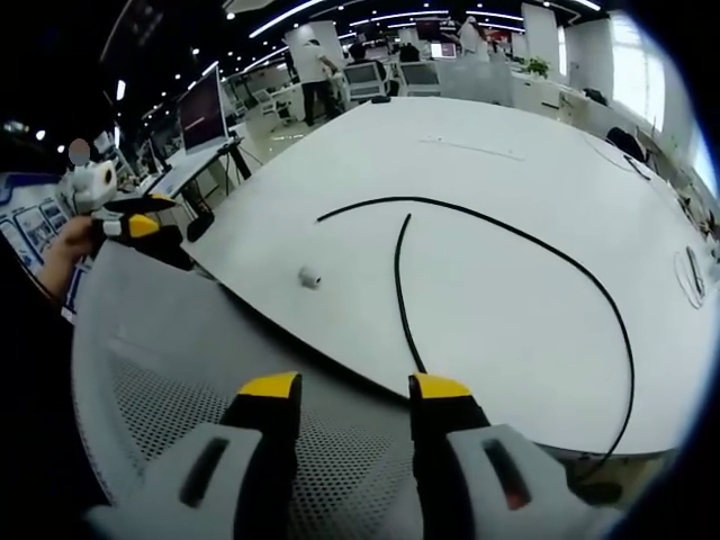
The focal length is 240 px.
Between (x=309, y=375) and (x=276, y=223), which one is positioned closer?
(x=309, y=375)

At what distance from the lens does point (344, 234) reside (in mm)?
387

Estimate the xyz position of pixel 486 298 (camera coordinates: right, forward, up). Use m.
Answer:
(0.157, 0.264, -0.032)

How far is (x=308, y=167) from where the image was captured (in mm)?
587

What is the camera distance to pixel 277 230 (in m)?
0.44

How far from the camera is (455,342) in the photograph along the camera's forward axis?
0.24m

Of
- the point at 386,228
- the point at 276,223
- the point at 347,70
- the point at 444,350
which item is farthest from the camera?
the point at 347,70

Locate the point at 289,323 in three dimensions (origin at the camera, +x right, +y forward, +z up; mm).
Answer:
(-94, 304, -68)

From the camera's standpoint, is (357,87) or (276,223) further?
(357,87)

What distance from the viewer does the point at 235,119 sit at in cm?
407.3

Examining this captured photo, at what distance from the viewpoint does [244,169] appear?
2.466ft

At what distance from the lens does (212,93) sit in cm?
43.3

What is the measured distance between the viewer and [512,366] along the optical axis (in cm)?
20.8

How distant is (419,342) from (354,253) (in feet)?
0.54

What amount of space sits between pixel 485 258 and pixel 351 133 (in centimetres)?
62.7

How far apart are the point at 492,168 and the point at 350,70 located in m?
2.73

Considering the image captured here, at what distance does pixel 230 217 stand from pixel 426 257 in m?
0.48

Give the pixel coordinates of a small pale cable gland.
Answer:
[311, 277]
